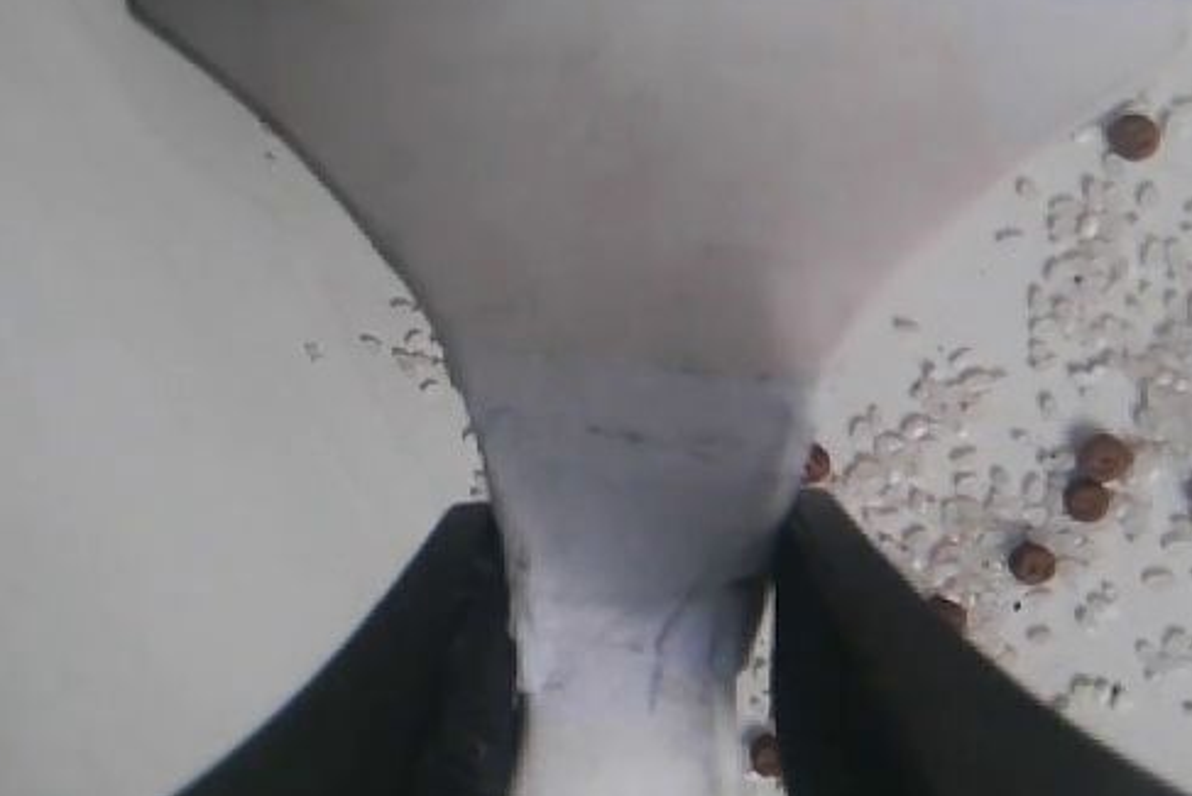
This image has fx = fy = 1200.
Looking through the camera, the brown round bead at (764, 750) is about 237 millimetres away.
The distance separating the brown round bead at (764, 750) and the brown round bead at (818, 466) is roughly 58 millimetres.
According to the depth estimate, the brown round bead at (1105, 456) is 211 millimetres from the camera.
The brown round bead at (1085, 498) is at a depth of 213 millimetres.
